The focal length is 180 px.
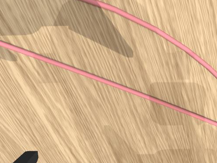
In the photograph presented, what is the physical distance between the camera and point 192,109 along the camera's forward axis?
0.212 m

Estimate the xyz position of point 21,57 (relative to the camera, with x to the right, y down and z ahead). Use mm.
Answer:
(-89, -25, 187)

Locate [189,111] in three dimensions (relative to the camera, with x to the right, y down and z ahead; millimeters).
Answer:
(97, 36, 209)

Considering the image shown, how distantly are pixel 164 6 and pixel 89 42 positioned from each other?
83 mm

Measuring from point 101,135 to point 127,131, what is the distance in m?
0.032

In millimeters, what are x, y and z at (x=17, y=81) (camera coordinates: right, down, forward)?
(-97, 0, 196)

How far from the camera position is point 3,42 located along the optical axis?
178 millimetres

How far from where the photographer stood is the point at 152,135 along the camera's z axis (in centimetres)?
22.5

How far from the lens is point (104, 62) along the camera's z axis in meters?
0.189

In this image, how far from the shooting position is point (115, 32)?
178 mm

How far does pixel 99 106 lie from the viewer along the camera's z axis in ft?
0.683

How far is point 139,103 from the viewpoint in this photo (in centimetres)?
20.8

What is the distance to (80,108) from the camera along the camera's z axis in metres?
0.209

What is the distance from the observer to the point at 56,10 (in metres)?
0.171

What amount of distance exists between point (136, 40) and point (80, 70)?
66 millimetres
